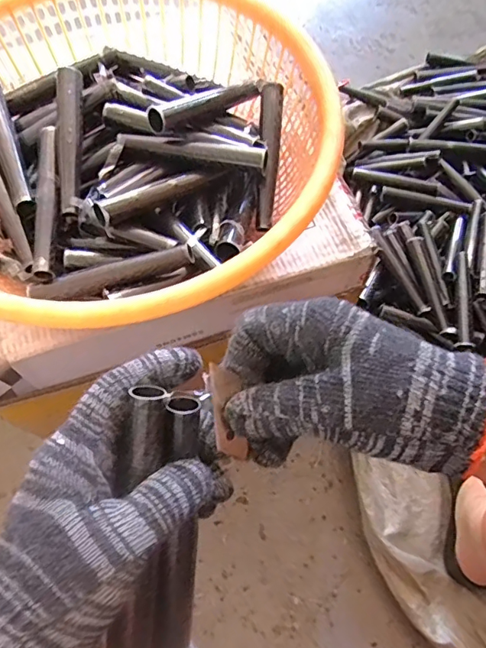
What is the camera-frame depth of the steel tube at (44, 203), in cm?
45.2
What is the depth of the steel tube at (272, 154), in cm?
49.2
